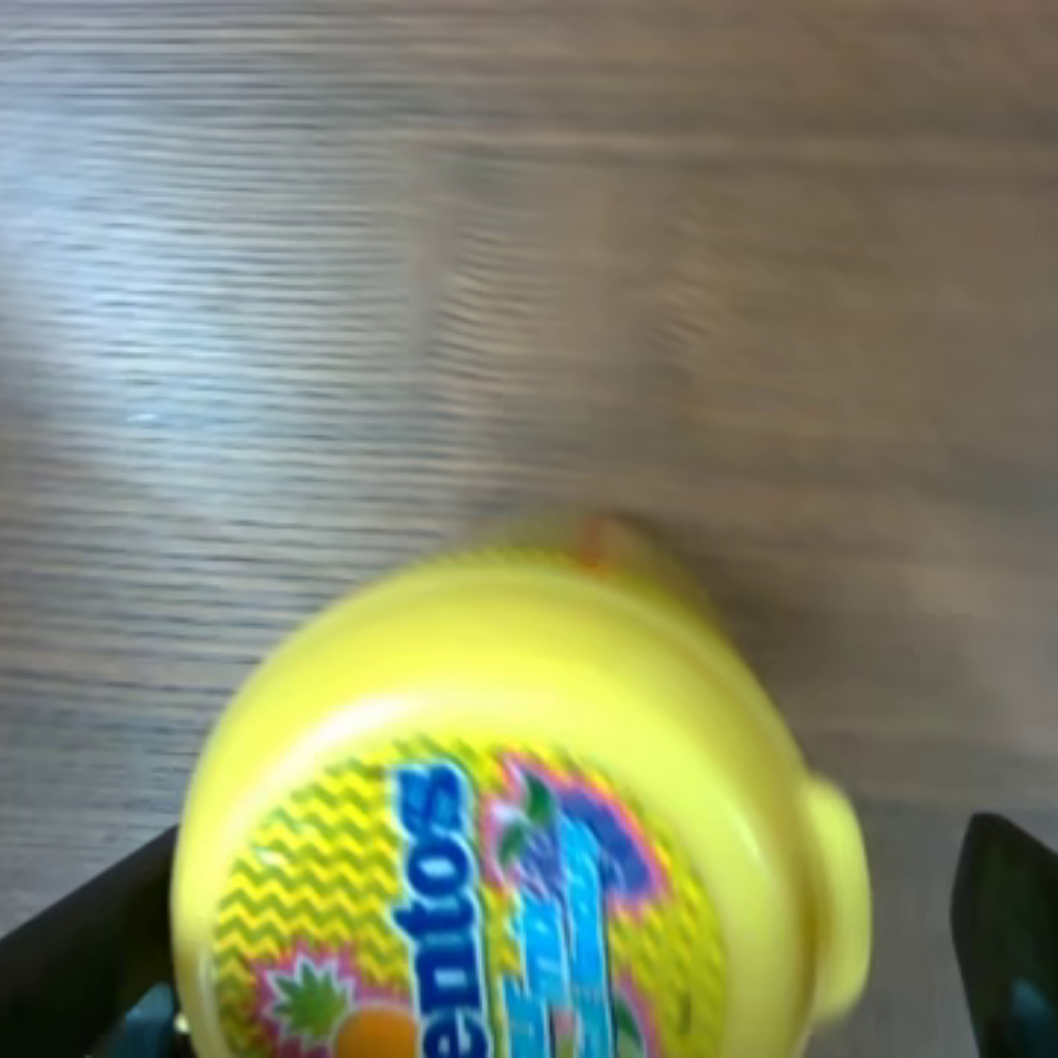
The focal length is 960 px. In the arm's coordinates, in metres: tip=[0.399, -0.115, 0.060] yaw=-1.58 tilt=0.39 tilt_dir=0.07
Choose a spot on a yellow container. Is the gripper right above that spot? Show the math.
Yellow container: pixel (521, 850)
Spot straight below the gripper: (588, 868)
Gap right in the image ≈ -0.004 m
Gap up in the image ≈ 0.013 m
Image right, in the arm's axes = (cos(yaw), sin(yaw)) = (cos(-1.58), sin(-1.58)) = (-0.009, -1.000)
Image up, in the arm's axes = (-sin(yaw), cos(yaw)) = (1.000, -0.009)
Move = gap right · image right + gap up · image up = -0.004 · (-0.009, -1.000) + 0.013 · (1.000, -0.009) = (0.013, 0.004) m
Goal = tip + move = (0.399, -0.115) + (0.013, 0.004) = (0.412, -0.111) m
Distance to move = √(0.013² + 0.004²) = 0.014 m
Lined up (within 0.02 m)? 0.014 < 0.02, so yes
